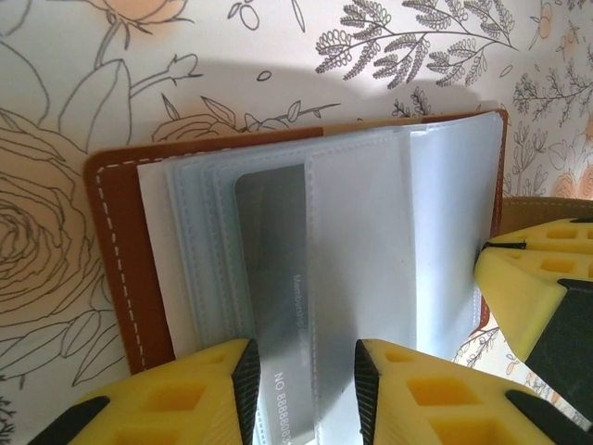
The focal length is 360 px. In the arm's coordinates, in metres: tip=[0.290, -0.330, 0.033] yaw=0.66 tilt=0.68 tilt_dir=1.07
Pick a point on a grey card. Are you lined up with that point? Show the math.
Grey card: pixel (273, 268)
Where the gripper would land if lowered vertically: (295, 347)
Error right in the picture ≈ -0.006 m
Error up in the picture ≈ 0.023 m
Picture right, in the arm's axes = (cos(yaw), sin(yaw)) = (cos(0.66), sin(0.66)) = (0.790, 0.613)
Picture up, in the arm's axes = (-sin(yaw), cos(yaw)) = (-0.613, 0.790)
Move = error right × picture right + error up × picture up = -0.006 × (0.790, 0.613) + 0.023 × (-0.613, 0.790) = (-0.019, 0.014) m
Target = tip + move = (0.290, -0.330) + (-0.019, 0.014) = (0.271, -0.316) m
Distance to move = √((-0.019)² + 0.014²) = 0.024 m
Lined up (within 0.02 m)? 0.024 ≥ 0.02, so no
